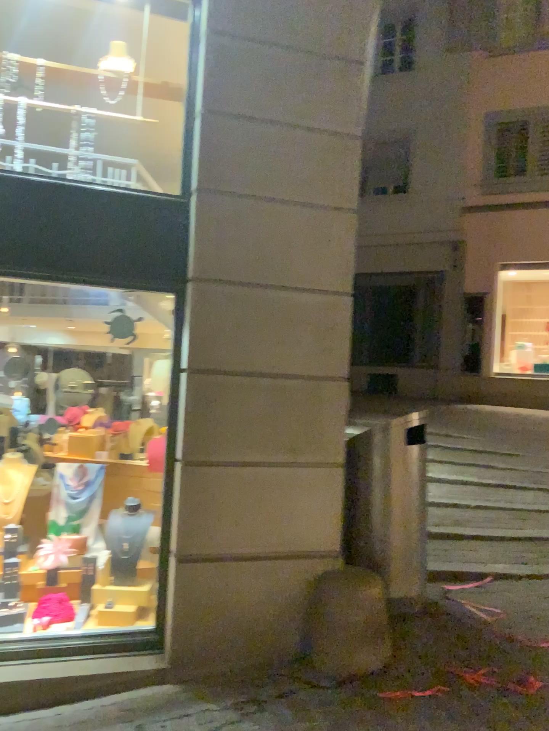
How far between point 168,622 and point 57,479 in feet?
4.16

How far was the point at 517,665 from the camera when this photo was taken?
301 cm

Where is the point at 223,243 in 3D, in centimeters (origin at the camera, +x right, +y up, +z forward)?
(-26, 60, 318)

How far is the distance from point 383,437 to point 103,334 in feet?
5.55

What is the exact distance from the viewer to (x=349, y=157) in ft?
11.1

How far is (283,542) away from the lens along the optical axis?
10.6 ft

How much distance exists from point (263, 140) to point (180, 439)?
1.64m

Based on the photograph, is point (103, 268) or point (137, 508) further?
point (137, 508)

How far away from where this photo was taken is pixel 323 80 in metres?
3.34

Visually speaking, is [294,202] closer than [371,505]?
Yes

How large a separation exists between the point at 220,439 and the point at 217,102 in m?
1.76

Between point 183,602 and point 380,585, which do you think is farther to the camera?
point 380,585

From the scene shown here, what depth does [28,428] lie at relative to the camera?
306 centimetres

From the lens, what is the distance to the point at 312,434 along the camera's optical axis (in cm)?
330

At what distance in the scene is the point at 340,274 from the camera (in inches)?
132

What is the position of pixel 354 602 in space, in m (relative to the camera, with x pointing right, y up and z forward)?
(0.42, -1.26, 3.14)

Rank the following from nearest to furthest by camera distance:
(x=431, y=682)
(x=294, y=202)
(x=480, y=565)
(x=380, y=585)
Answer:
(x=431, y=682) < (x=294, y=202) < (x=380, y=585) < (x=480, y=565)

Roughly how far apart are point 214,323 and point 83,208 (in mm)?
886

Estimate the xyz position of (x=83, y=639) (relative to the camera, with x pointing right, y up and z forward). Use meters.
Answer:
(-0.96, -1.42, 3.06)

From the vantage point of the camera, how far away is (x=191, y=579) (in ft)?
10.2

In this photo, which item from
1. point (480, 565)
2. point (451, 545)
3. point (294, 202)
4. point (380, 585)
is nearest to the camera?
point (294, 202)

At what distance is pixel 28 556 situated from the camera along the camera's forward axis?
355 centimetres

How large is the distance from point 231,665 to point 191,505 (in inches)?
33.1
